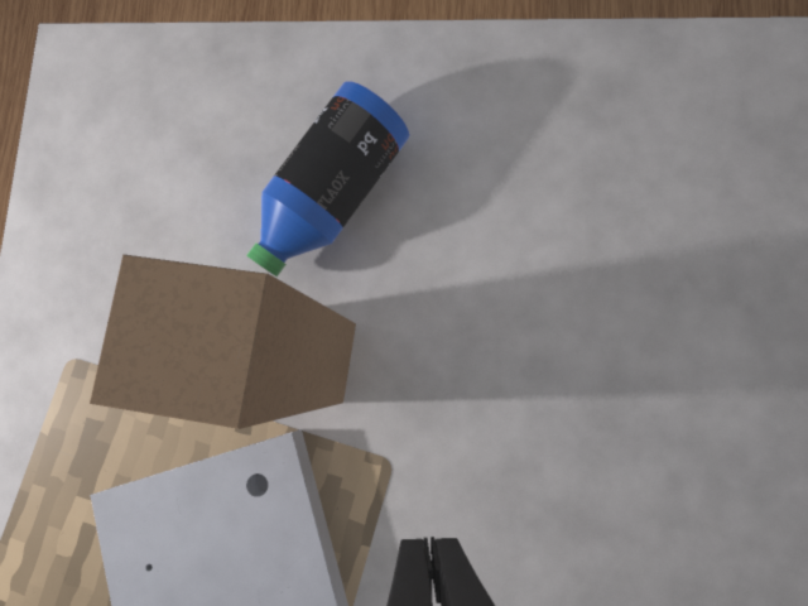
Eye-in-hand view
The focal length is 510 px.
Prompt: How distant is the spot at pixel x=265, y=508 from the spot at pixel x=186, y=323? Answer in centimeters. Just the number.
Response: 23.0

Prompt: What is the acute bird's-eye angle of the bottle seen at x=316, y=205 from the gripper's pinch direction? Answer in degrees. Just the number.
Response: 53

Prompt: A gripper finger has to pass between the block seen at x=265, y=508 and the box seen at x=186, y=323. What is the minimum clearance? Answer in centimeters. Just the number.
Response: 2.6

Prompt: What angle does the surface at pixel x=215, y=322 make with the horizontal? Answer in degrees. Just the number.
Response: 0

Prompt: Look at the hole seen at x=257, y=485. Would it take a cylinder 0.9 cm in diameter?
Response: Yes

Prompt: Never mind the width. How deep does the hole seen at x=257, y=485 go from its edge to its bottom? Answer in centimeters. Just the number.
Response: 2.1

